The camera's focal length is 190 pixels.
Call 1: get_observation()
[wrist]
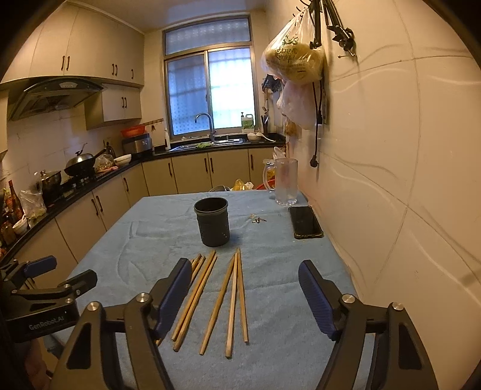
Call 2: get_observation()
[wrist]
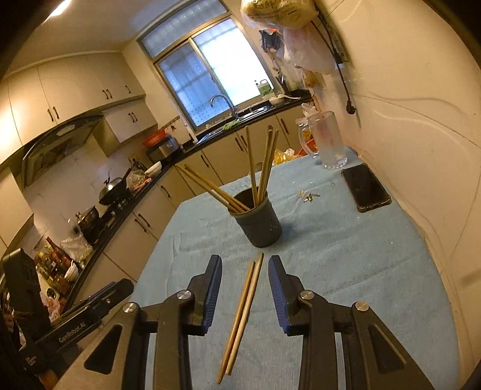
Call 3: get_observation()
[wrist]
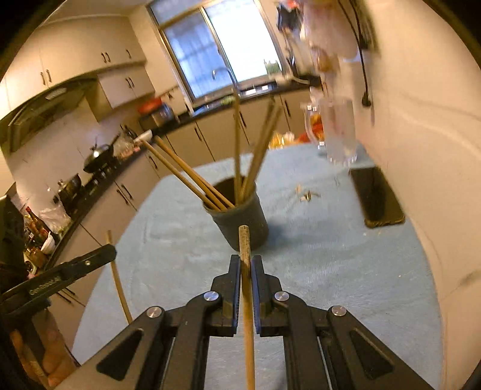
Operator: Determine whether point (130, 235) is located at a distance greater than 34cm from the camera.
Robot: yes
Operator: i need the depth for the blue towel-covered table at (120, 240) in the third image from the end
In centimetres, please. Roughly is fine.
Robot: Around 47cm.
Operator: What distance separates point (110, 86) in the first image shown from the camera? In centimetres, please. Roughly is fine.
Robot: About 117cm.
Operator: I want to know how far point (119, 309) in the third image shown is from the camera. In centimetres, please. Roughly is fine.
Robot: Its depth is about 28cm.
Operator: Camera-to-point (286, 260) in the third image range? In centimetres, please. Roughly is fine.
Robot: It's about 26cm away.
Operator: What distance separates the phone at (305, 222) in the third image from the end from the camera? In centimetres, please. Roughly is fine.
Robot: Close to 50cm.
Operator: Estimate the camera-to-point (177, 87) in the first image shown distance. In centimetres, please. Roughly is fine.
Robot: It's roughly 184cm from the lens.
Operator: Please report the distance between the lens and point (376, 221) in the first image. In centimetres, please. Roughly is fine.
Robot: Its depth is about 38cm.
